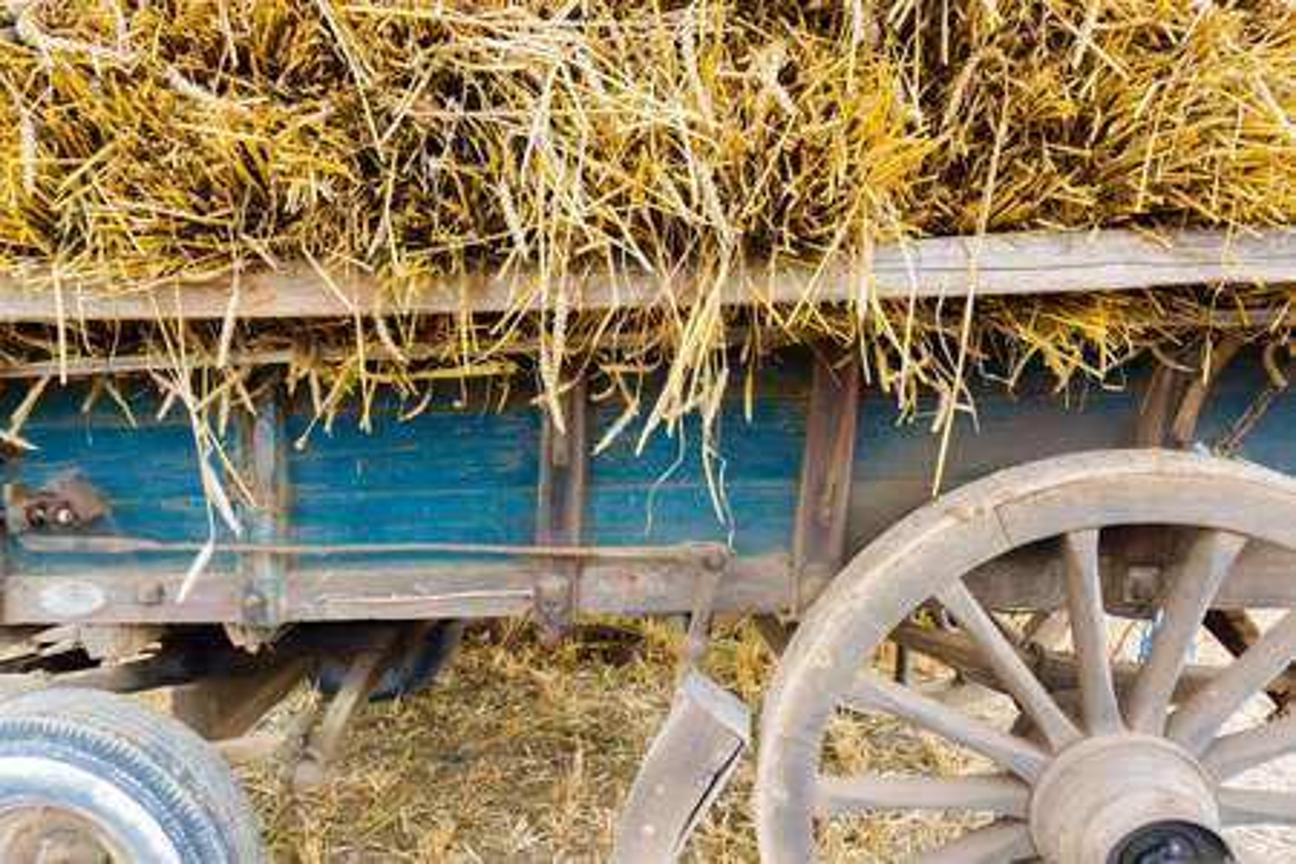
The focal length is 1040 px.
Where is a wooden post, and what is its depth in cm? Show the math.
Location: (560, 508)
Edges: (551, 646), (577, 375)
Size in pixels = √((577 - 551)² + (646 - 375)²) = 272 px
Real size ≈ 43.9 cm
Distance = focal length · real size / size in pixels = 1040 · 43.9 / 272 = 167.9 cm
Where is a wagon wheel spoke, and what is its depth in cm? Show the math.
Location: (1179, 626)
Edges: (1136, 730), (1222, 531)
Size in pixels = √((1222 - 1136)² + (730 - 531)²) = 217 px
Real size ≈ 33.2 cm
Distance = focal length · real size / size in pixels = 1040 · 33.2 / 217 = 159.1 cm
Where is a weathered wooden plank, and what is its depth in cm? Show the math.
Location: (825, 476)
Edges: (799, 614), (839, 352)
Size in pixels = √((839 - 799)² + (614 - 352)²) = 265 px
Real size ≈ 42.6 cm
Distance = focal length · real size / size in pixels = 1040 · 42.6 / 265 = 167.2 cm
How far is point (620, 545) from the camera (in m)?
1.75
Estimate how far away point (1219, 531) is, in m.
1.56
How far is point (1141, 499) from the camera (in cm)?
153.5
